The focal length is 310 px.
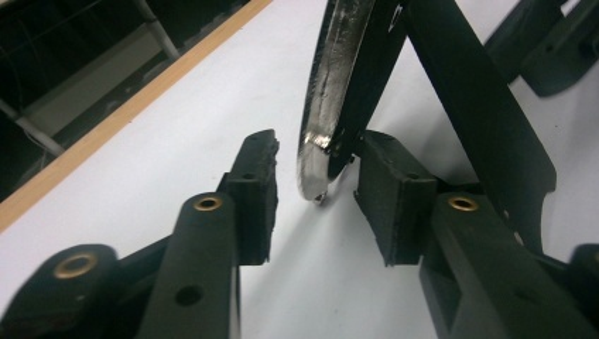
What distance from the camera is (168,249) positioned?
6.3cm

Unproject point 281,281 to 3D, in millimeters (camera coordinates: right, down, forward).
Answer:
(-10, 62, 171)

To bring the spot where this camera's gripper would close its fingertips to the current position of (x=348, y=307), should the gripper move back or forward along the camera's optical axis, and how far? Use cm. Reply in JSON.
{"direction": "forward", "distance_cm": 4.4}

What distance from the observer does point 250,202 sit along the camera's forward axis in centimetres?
8.4

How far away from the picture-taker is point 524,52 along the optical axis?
0.484 ft

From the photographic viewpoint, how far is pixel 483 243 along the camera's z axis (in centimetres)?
6.4

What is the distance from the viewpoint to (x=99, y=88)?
1.509 meters

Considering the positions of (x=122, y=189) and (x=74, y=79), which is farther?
(x=74, y=79)

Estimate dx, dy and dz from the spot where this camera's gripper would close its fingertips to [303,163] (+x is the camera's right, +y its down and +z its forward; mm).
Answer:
(-4, 3, -14)

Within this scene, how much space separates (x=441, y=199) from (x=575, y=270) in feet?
0.095

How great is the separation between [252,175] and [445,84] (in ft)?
0.231

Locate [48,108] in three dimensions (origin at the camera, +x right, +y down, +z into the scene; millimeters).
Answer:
(-1096, -270, 1328)

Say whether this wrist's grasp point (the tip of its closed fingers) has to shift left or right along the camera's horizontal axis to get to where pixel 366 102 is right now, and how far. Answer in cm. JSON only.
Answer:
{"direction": "right", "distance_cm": 1.8}

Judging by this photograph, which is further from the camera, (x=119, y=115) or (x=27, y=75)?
(x=27, y=75)

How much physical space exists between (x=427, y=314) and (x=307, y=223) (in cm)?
8.1

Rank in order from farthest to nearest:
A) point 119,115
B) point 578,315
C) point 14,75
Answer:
point 14,75 → point 119,115 → point 578,315

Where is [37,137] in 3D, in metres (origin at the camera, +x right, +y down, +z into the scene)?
(-1.109, -0.136, 1.286)

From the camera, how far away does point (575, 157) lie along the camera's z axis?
169 mm

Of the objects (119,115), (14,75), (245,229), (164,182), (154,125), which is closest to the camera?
(245,229)

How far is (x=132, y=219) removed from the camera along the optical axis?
0.239 metres

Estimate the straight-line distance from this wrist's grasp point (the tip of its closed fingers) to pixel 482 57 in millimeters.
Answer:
84

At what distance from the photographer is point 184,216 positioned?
74 millimetres

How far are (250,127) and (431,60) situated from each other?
0.198 meters

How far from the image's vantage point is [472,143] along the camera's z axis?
0.113 meters

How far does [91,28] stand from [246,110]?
1.701 m

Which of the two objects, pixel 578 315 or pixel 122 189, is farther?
pixel 122 189

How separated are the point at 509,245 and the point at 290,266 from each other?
0.129 meters
